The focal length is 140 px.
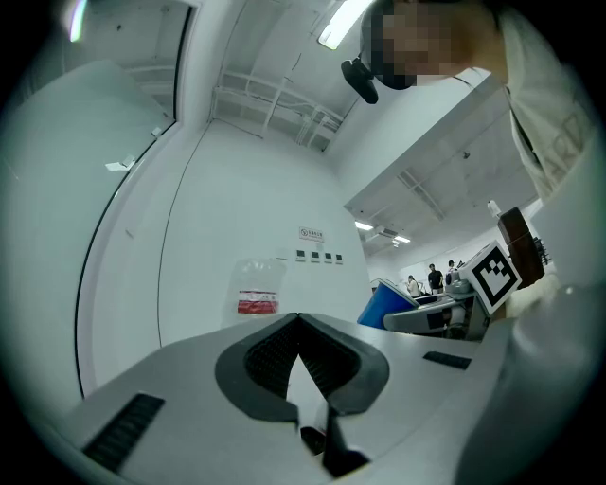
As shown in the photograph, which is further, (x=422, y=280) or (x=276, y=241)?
(x=422, y=280)

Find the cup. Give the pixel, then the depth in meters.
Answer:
[383,305], 0.179 meters

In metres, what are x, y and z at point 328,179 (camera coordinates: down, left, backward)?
(-0.896, -0.376, -1.936)

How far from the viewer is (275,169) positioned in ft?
4.82

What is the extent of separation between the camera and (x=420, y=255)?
5.26 m

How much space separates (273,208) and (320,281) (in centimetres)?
74.3

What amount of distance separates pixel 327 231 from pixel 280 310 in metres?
0.88

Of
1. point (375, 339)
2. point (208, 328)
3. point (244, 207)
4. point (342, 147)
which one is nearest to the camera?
point (375, 339)

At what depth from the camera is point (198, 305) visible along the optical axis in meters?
0.66

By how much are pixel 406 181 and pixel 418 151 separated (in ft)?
8.76

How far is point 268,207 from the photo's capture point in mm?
1197

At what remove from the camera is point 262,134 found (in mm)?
1622

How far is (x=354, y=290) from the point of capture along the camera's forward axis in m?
1.29

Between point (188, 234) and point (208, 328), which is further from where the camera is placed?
point (188, 234)

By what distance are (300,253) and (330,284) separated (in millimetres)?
376

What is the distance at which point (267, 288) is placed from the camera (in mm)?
663

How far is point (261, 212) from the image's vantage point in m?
1.14

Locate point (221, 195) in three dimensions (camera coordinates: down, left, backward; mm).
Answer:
(-366, 639, -1013)
